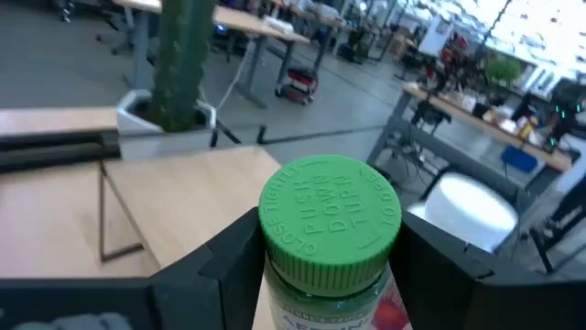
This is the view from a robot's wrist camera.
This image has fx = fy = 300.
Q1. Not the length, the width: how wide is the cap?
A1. About 3.9 centimetres.

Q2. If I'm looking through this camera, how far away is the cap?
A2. It's roughly 8.8 centimetres from the lens.

